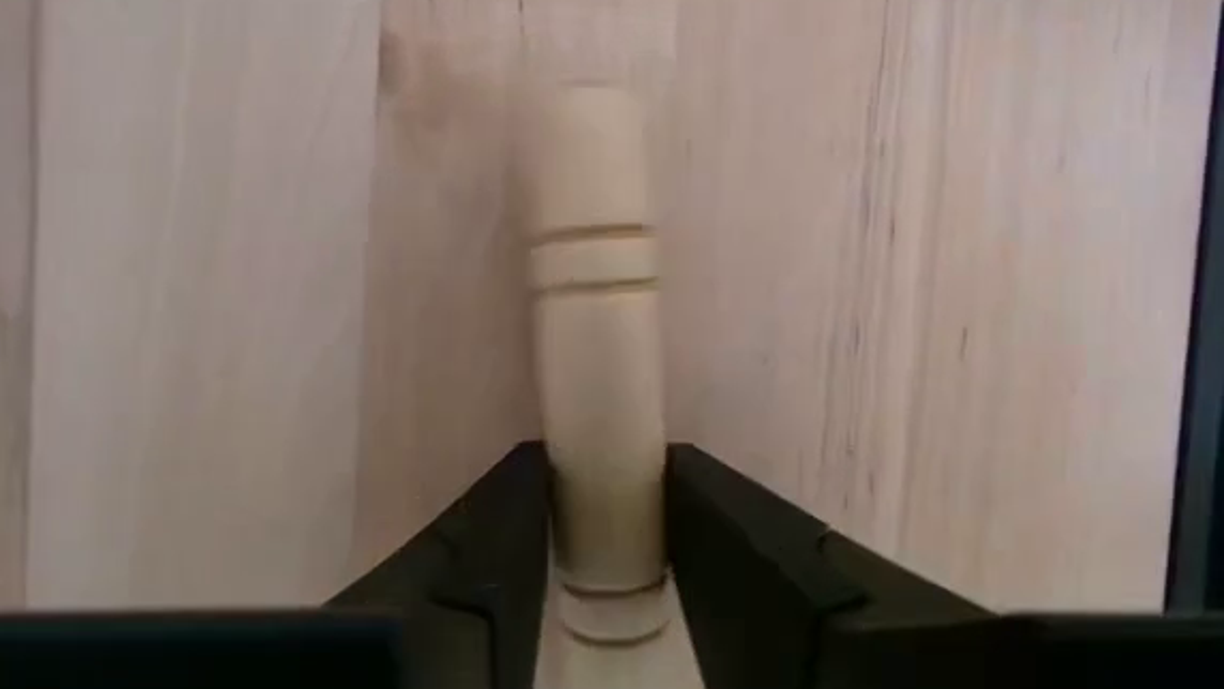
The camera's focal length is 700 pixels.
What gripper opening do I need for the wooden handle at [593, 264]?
0.017m.
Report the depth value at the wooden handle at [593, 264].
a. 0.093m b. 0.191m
a.
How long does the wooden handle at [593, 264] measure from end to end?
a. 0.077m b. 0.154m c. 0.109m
a.
